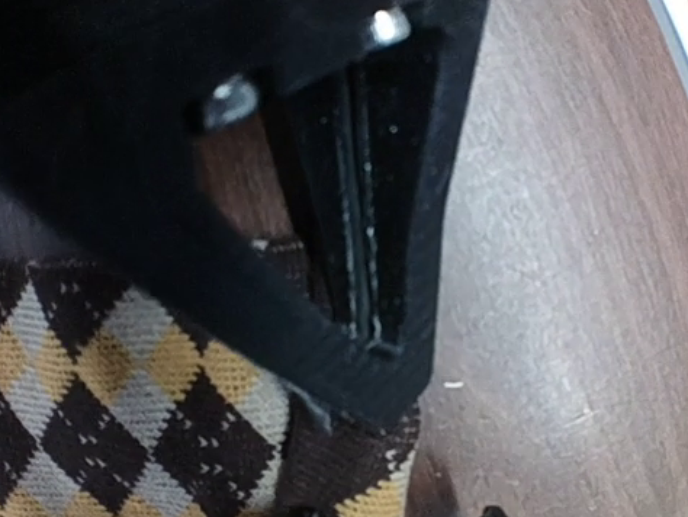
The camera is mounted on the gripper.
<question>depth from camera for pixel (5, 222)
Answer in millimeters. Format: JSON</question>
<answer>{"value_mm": 100}</answer>
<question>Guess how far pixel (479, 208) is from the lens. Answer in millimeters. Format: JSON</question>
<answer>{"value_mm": 100}</answer>
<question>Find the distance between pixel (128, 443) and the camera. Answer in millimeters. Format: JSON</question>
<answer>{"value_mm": 93}</answer>
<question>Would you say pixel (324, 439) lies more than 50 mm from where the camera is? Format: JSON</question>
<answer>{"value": true}</answer>
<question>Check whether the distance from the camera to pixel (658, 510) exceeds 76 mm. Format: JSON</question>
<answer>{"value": true}</answer>
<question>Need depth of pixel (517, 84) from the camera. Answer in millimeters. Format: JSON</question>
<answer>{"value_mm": 100}</answer>
